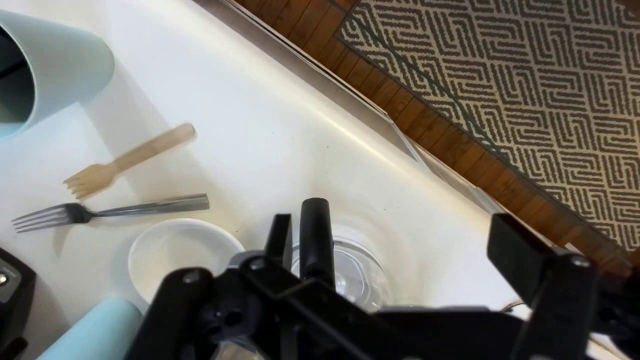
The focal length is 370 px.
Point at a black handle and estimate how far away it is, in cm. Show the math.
Location: (316, 236)
Opposite edges: (299, 244), (333, 243)
Apparent size = √((333 − 299)² + (244 − 243)²) = 34 px
Real size ≈ 2.9 cm
Depth = focal length × real size / apparent size = 370 × 2.9 / 34 = 31.6 cm
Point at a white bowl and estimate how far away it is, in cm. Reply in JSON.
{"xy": [183, 243], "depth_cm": 42.8}
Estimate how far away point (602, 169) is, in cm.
140.0
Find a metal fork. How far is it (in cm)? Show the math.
Location: (70, 213)
Opposite edges: (12, 221), (207, 197)
Apparent size = √((207 − 12)² + (221 − 197)²) = 196 px
Real size ≈ 22.6 cm
Depth = focal length × real size / apparent size = 370 × 22.6 / 196 = 42.7 cm
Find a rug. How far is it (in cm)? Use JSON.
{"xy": [523, 66], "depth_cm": 124.8}
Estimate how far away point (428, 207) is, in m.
0.415
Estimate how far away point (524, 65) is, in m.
1.246
